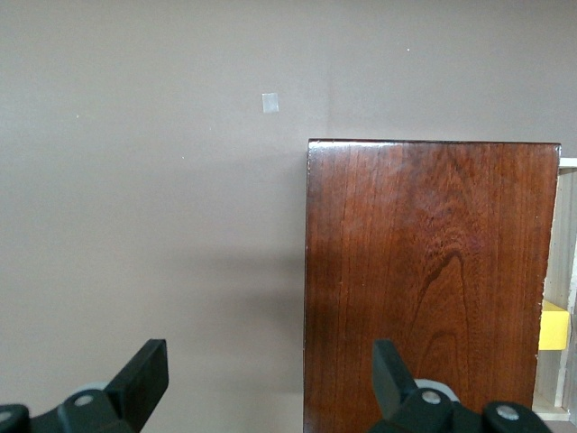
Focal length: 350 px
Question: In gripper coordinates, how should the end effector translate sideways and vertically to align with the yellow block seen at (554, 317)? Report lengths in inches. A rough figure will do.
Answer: right 13 / down 3

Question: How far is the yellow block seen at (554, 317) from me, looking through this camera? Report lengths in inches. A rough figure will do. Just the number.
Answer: 16

